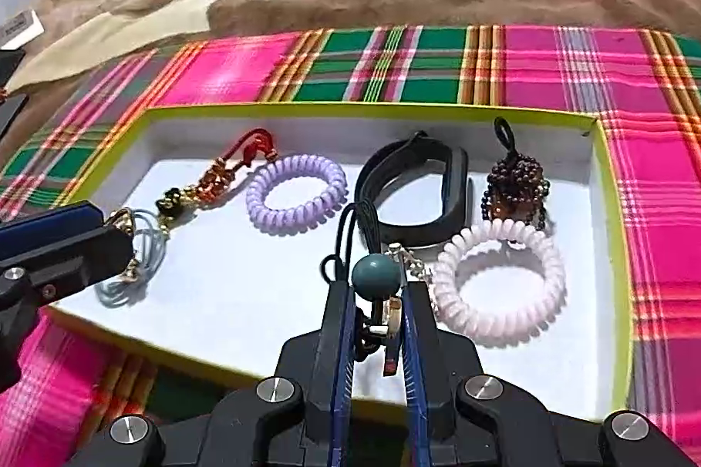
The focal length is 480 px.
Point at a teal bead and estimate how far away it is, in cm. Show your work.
Position in the image: (378, 274)
Opposite edges: (352, 278), (401, 278)
Apparent span = 401 - 352 = 49 px
Actual span ≈ 1.3 cm
Distance from the camera = focal length · actual span / apparent span = 480 · 1.3 / 49 = 12.7 cm
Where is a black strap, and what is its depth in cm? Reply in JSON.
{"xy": [404, 156], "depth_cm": 24.5}
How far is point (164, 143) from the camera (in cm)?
30.3
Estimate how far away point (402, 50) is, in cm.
35.1
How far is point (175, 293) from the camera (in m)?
0.218
